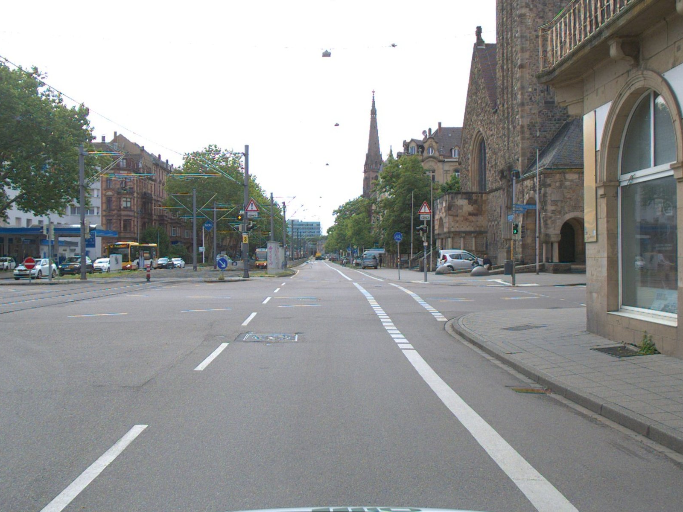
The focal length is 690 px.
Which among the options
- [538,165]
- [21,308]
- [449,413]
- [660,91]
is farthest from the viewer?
[538,165]

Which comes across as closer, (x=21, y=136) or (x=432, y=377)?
(x=432, y=377)

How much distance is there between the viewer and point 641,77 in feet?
34.6

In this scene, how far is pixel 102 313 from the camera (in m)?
17.5

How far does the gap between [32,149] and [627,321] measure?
6970 cm

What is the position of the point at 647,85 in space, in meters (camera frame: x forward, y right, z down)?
(10.35, 4.57, -2.43)

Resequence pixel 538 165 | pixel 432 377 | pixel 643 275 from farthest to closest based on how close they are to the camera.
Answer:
pixel 538 165 → pixel 643 275 → pixel 432 377

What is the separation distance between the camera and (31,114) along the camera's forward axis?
196 ft

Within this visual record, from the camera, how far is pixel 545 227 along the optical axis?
4734cm

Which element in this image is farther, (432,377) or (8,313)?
(8,313)

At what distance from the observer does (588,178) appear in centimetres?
1259

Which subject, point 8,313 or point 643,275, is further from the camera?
point 8,313

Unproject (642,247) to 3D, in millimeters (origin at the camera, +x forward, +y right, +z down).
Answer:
(12141, 5260, -147)

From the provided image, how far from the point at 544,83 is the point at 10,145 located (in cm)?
5854

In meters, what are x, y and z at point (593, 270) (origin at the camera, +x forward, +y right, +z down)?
(12.49, 4.55, 0.24)

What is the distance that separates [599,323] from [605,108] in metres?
3.58

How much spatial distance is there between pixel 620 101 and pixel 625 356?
13.3 feet

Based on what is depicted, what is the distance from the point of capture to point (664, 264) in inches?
435

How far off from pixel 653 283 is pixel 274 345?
668 centimetres

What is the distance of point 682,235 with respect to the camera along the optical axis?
9444 mm

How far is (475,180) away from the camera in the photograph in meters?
69.4

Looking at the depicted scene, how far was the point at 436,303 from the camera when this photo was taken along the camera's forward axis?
21.8 metres

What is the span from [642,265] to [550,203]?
36552 millimetres
